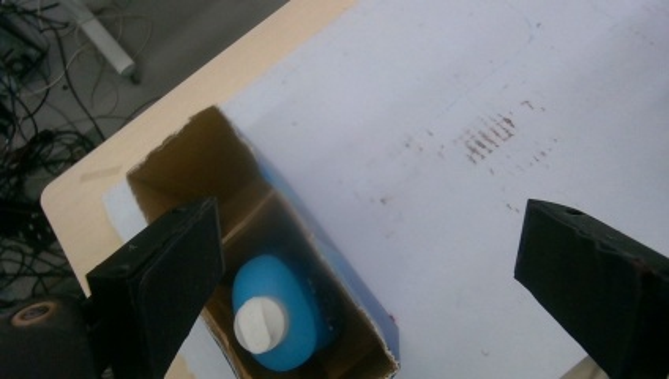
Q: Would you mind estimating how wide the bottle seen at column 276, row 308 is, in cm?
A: Around 7.8 cm, I'd say.
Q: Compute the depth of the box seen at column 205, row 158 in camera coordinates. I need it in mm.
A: Its depth is about 332 mm.
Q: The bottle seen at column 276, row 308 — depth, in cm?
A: Estimated at 21.0 cm.
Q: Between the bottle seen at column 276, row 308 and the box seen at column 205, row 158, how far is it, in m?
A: I'd say 0.183 m.
